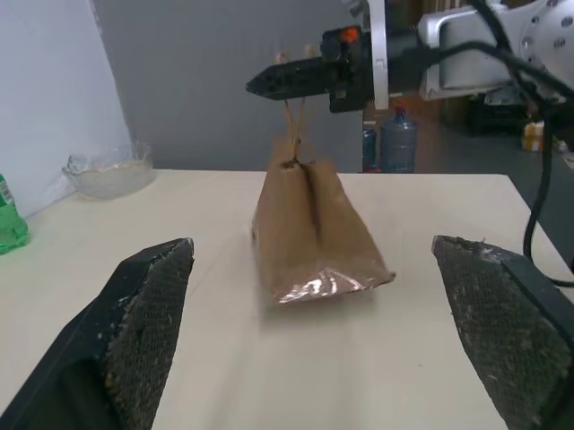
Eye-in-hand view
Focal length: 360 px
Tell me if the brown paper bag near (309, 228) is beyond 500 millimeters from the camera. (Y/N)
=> N
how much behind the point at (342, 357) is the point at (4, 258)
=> about 204 millimeters
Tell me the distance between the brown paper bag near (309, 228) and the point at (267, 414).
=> about 157 millimeters
